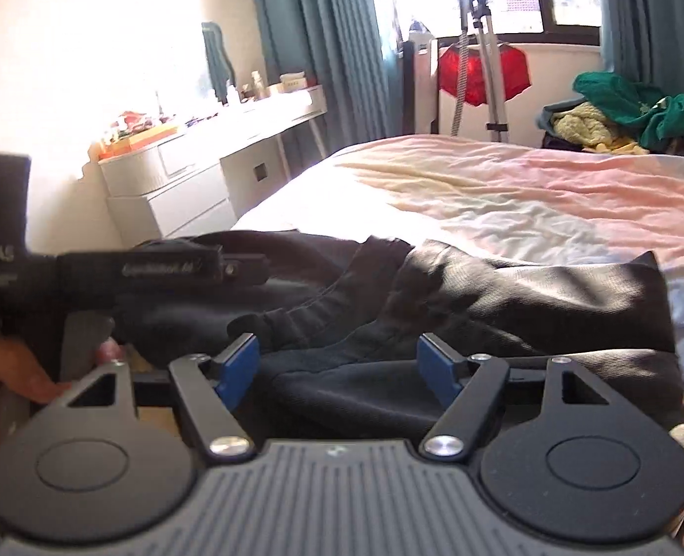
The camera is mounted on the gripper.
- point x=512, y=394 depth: 8.6 cm.
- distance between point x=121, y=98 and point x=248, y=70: 81.4 cm.
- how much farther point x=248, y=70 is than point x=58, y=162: 72.3 cm.
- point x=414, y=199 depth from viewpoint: 56.4 cm.
